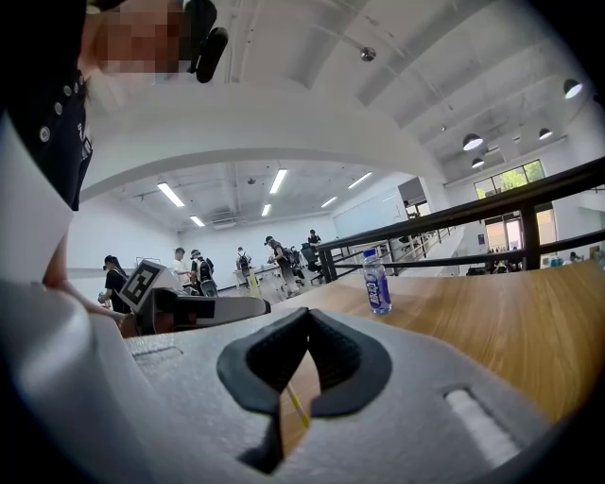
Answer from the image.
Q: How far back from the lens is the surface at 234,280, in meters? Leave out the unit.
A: 5.009
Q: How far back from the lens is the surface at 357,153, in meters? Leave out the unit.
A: 1.990
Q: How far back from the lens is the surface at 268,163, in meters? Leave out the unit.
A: 3.297
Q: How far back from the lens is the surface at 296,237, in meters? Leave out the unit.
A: 5.309
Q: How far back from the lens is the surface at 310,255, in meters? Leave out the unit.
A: 3.781
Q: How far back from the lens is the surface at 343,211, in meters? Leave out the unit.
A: 5.370
